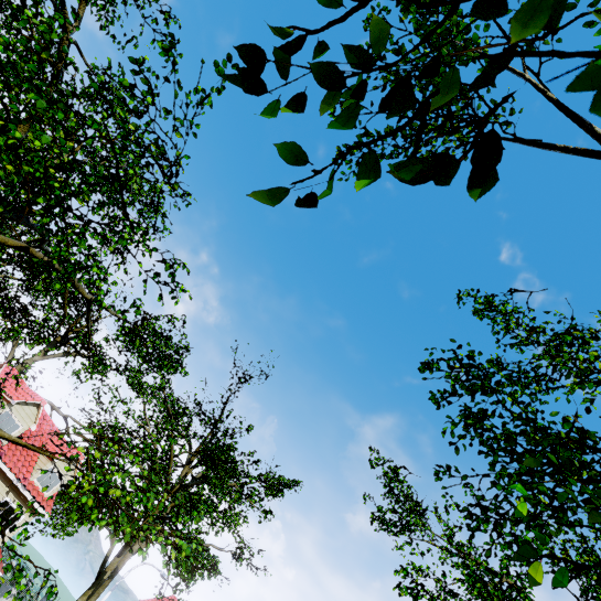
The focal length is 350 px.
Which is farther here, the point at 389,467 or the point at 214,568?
the point at 389,467

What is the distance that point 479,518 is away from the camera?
20.7 feet

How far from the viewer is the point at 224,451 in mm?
27344

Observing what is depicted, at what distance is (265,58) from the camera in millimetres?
883

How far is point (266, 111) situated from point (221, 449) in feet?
99.0

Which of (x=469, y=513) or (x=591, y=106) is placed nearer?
(x=591, y=106)

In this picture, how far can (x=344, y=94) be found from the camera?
118 centimetres

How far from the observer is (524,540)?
2114mm

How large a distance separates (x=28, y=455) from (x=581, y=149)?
31370 mm

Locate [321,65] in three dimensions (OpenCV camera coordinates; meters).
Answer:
(0.05, -0.60, 0.87)

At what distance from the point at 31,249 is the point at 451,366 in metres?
8.90

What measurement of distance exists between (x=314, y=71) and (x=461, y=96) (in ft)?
41.7

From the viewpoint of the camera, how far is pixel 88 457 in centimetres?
575

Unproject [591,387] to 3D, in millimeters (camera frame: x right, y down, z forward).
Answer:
(6821, 2008, 8335)

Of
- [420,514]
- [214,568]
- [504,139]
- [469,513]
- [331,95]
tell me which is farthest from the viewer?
[420,514]

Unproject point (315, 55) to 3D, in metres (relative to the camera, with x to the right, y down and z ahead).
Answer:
(0.05, -0.78, 1.08)

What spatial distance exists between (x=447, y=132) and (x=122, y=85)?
4.74 metres

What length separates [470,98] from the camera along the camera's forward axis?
10.5 m

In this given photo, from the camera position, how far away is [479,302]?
1477 centimetres

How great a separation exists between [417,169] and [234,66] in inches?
171

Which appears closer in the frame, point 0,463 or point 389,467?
point 0,463

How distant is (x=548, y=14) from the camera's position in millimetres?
670

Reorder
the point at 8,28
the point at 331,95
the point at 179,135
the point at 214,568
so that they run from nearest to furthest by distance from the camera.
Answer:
the point at 331,95, the point at 179,135, the point at 8,28, the point at 214,568
